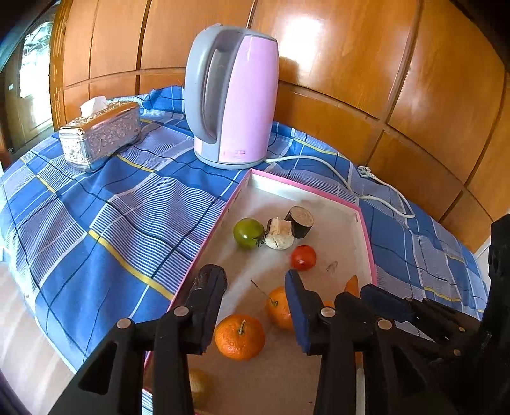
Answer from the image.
### Which way in the image, up or down, should the robot move the silver tissue box at (100, 134) to put it at the green tomato at (248, 233)?
down

### Assuming the silver tissue box at (100, 134) stays put, should the pink-rimmed white tray at (340, 229) be carried down or up in the picture to reach it?
up

### Compared to the silver tissue box at (100, 134), is the red tomato at (302, 258) down or up on screen?
down

### In terms of the image's left and right, which way does the silver tissue box at (100, 134) go to reach the green tomato at (248, 233)?
right

### In terms of the image's left and right, which way does the pink-rimmed white tray at (340, 229) go to reach the silver tissue box at (100, 134)?
left

### For the silver tissue box at (100, 134), the stationary target, which direction must the red tomato at (302, 258) be moved horizontally in the image?
left

